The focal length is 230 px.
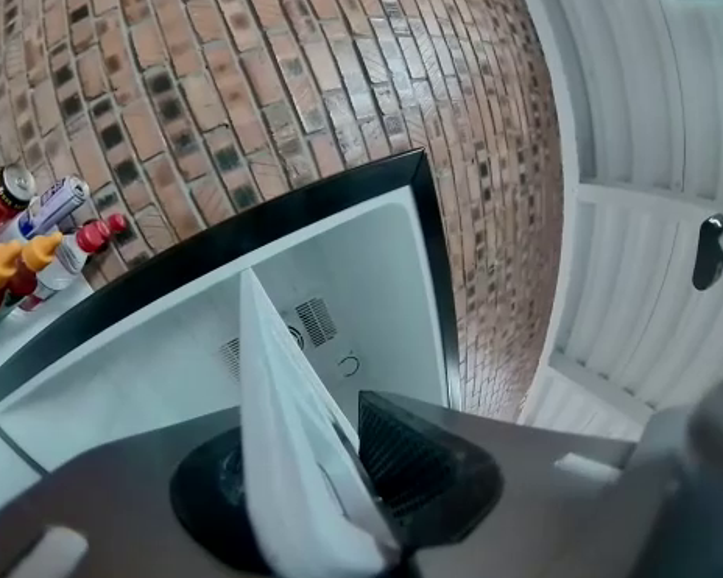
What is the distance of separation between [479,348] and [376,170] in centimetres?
104.8

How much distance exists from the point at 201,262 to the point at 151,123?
1.372 feet

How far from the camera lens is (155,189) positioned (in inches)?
11.92

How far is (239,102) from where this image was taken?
1.049 feet

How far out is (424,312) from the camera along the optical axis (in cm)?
20.8

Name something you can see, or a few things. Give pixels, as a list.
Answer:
- shelf [282,429]

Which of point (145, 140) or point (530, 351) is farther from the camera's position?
point (530, 351)

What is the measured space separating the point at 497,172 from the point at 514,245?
0.313m

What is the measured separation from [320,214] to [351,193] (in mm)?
23

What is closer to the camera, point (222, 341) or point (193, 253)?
point (193, 253)

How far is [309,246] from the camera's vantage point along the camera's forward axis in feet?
1.114

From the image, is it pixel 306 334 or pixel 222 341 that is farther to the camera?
pixel 306 334

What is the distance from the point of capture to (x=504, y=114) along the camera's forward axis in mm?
621

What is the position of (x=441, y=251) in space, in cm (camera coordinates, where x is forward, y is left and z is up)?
(18.6, -6.5, 3.0)

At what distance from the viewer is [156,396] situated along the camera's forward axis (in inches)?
11.61

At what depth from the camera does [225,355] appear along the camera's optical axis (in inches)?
13.01

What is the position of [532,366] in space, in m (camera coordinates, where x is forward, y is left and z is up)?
(1.548, -1.277, -0.573)

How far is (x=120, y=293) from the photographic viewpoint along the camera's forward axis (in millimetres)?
88
